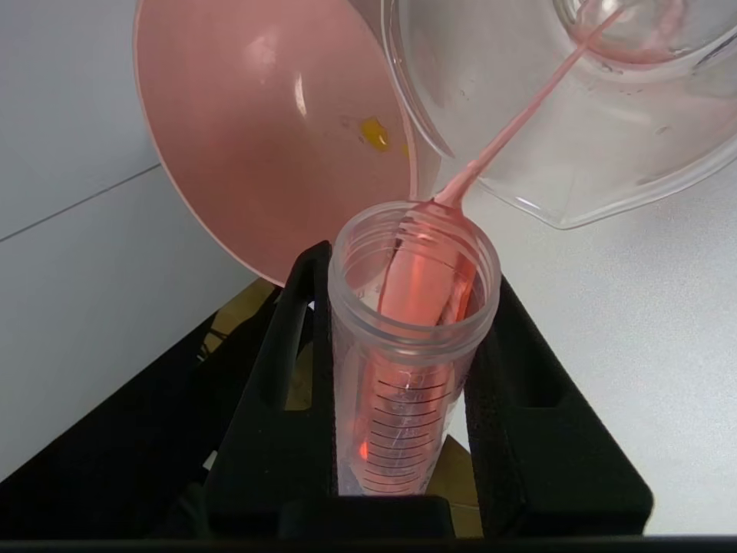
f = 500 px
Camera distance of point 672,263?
22 cm.
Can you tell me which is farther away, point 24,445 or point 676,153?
Point 24,445.
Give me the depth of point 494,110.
22 cm.
